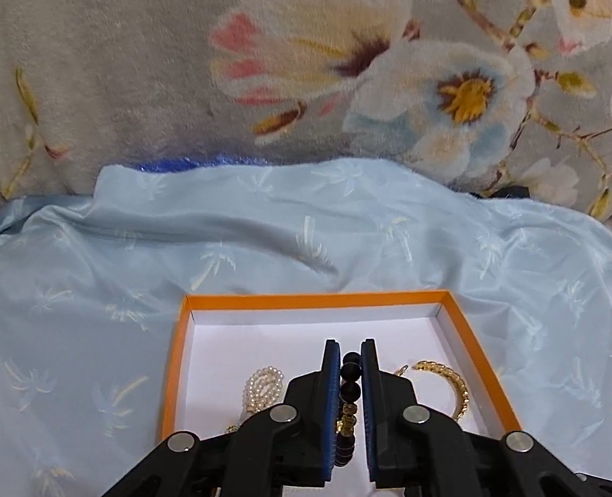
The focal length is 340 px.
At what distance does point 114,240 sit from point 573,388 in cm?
43.6

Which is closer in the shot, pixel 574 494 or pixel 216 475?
pixel 574 494

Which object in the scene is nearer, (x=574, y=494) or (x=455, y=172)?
(x=574, y=494)

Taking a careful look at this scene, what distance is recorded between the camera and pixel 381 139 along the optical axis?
34.4 cm

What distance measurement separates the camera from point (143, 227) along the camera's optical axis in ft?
0.925

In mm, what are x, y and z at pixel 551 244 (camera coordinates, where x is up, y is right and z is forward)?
(8, 295, 327)

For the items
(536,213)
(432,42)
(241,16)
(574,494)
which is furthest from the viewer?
(536,213)

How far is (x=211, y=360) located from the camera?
0.221m

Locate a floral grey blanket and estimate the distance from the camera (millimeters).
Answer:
[349, 45], 264 millimeters

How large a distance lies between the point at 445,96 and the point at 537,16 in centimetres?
14.6

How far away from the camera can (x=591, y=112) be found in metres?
0.296

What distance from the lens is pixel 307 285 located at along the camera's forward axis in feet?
0.908

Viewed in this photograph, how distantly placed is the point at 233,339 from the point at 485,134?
1.144ft

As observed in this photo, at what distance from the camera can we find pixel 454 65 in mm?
275

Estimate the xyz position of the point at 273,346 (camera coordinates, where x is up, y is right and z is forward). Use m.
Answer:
(-0.071, -0.025, 0.236)

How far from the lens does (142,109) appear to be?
0.288 meters

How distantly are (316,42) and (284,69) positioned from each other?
38 mm

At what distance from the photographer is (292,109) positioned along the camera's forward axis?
1.023ft
